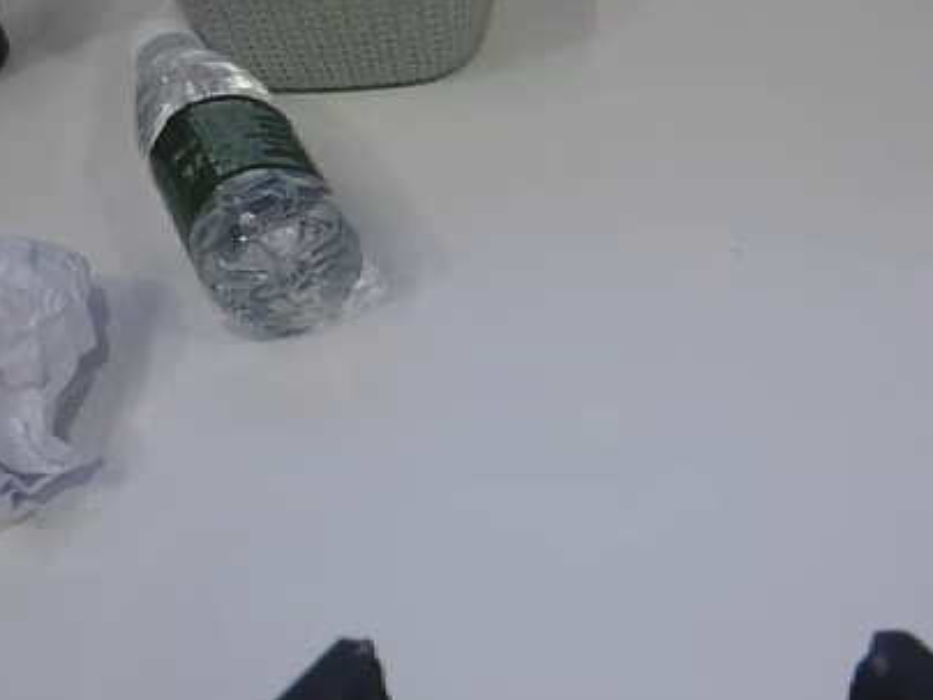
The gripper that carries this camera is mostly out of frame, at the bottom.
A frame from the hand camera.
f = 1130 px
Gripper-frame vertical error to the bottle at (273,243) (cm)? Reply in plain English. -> The TCP, moving up or down in gripper coordinates to center on the bottle at (273,243), needs to go 3.5 cm down.
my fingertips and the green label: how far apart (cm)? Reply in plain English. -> The straight-line distance between the gripper tips and the green label is 36.8 cm.
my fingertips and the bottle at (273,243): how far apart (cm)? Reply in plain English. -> The straight-line distance between the gripper tips and the bottle at (273,243) is 32.9 cm.
